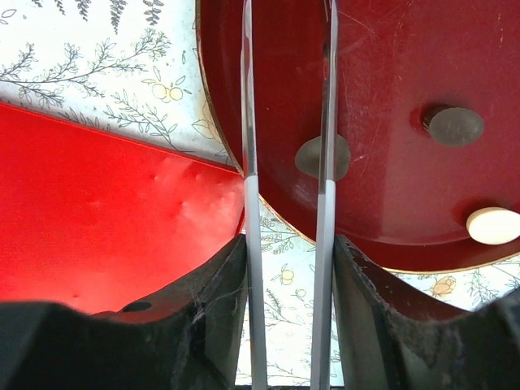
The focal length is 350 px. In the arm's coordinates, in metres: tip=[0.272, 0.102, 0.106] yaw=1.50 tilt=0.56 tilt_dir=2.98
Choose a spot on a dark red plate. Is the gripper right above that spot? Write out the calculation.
Dark red plate: pixel (399, 211)
Where the gripper would land: (283, 181)
Gap right in the image ≈ 0.084 m
Gap up in the image ≈ -0.025 m
Image right, in the arm's axes = (cos(yaw), sin(yaw)) = (cos(1.50), sin(1.50)) = (0.071, 0.997)
Image up, in the arm's axes = (-sin(yaw), cos(yaw)) = (-0.997, 0.071)
Move = gap right · image right + gap up · image up = 0.084 · (0.071, 0.997) + (-0.025) · (-0.997, 0.071) = (0.031, 0.082) m
New position = tip + move = (0.272, 0.102) + (0.031, 0.082) = (0.303, 0.184) m
Length of the move = √(0.031² + 0.082²) = 0.088 m
Lined up (within 0.02 m)? 0.088 ≥ 0.02, so no
